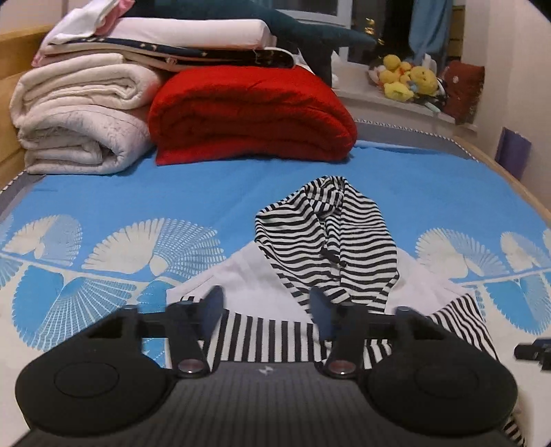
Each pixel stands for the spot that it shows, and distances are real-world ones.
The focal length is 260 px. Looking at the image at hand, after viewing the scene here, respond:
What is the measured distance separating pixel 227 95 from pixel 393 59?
1.11 metres

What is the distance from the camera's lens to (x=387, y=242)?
412mm

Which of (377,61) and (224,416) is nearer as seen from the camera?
(224,416)

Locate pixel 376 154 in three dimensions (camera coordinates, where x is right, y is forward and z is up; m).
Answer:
(0.362, 0.806, 0.255)

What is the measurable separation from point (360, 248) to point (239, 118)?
426mm

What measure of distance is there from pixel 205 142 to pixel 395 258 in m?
0.55

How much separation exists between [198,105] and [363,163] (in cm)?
49.9

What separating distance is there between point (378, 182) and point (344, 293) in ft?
1.36

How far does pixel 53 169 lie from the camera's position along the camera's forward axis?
0.61 meters

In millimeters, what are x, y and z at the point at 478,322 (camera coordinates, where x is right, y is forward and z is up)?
(334, 294, -151)

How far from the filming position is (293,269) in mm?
394

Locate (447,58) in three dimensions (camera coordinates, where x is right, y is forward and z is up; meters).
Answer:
(1.317, 1.252, 1.266)

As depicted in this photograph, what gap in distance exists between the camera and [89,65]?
50.3 centimetres

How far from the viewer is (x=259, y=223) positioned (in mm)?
472

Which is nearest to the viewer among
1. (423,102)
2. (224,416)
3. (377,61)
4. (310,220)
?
(224,416)

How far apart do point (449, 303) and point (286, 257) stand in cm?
28.7

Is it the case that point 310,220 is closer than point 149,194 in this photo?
Yes

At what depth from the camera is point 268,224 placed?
1.558 ft

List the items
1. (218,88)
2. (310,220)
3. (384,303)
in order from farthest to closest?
1. (218,88)
2. (310,220)
3. (384,303)

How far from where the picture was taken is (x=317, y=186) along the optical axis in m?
0.55

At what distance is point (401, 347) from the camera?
0.06 meters

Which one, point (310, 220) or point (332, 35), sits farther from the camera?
point (332, 35)

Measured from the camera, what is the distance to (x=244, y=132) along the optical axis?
64.5cm
